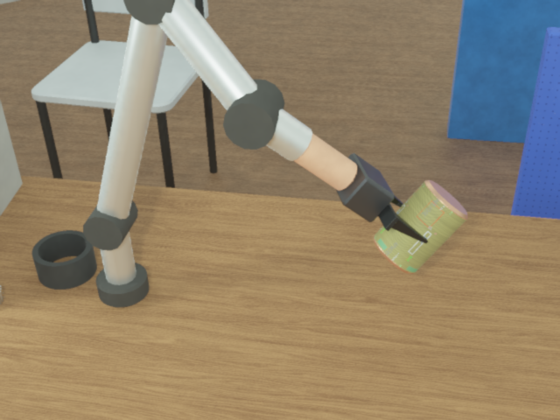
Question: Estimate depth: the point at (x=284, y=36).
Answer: Approximately 3.68 m

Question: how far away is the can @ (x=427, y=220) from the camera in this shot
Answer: Approximately 0.94 m

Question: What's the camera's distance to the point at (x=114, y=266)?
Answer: Approximately 1.09 m

